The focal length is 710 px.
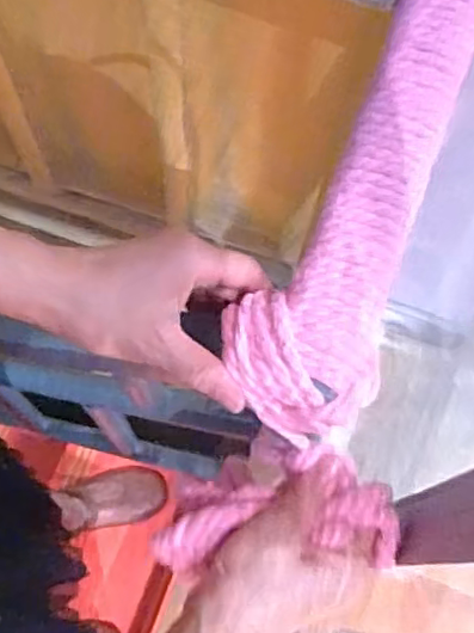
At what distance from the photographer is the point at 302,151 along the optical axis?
2.693 feet

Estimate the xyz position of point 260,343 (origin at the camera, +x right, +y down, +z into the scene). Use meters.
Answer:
(0.013, 0.015, 0.379)

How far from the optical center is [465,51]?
439 millimetres

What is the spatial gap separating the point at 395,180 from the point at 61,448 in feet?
3.331

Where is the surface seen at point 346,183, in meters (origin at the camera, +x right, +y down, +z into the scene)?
(0.063, -0.076, 0.408)

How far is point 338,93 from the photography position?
2.355 ft

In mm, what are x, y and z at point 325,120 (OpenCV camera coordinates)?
(93, -207, 760)

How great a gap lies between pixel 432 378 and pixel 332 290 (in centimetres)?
78.6

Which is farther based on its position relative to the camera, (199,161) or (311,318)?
(199,161)

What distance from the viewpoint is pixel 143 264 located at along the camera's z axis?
0.387 meters

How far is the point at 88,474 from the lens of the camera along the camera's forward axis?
126.3cm

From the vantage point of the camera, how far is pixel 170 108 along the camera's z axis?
73.0cm

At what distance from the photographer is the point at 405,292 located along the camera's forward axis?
42.09 inches

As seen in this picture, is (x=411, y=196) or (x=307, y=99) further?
(x=307, y=99)

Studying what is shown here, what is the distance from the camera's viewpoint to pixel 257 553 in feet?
1.186

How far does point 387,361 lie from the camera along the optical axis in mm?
1126

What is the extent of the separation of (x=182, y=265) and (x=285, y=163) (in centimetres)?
48.9

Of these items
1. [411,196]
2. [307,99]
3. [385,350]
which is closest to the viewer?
[411,196]

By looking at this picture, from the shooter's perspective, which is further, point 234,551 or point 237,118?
point 237,118

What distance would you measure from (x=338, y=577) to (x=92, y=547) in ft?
3.010

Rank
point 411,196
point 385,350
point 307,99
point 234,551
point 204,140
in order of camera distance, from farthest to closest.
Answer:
point 385,350
point 204,140
point 307,99
point 411,196
point 234,551

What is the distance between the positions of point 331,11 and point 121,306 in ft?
1.290

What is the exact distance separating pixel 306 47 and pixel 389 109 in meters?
0.288
